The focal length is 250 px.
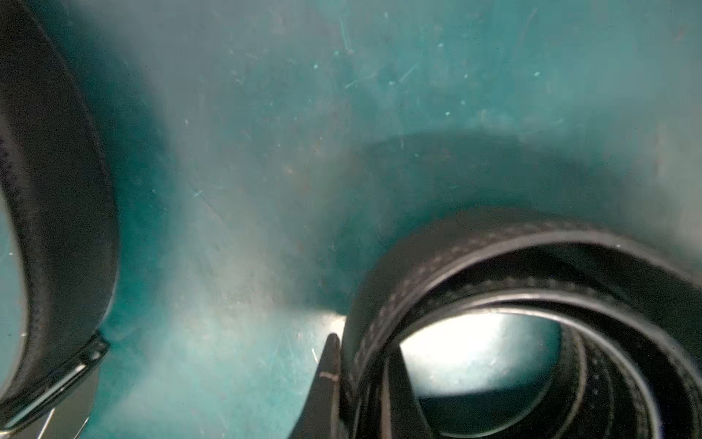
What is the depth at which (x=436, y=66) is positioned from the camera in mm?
82

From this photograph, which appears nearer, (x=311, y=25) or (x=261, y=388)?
(x=311, y=25)

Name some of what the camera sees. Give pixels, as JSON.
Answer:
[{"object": "coil", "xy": [494, 259]}]

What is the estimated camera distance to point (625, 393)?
8.5 centimetres

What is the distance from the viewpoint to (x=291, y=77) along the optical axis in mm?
87

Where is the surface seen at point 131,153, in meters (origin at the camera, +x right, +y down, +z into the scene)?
(-0.087, -0.023, 0.099)

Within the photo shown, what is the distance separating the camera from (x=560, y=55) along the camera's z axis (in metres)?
0.078

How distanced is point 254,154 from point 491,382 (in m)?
0.133

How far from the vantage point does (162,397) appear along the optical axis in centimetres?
12.7

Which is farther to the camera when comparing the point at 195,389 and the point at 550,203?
the point at 195,389

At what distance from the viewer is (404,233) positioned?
0.313 feet

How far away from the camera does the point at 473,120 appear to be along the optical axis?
8.4cm

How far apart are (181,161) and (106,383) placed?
12.3 cm

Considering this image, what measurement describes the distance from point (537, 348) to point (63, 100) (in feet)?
0.674

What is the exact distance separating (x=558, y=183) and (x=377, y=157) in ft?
0.209

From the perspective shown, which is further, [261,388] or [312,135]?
[261,388]

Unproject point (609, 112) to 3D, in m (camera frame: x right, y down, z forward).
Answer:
(0.085, -0.031, 0.080)

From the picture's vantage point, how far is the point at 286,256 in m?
0.102
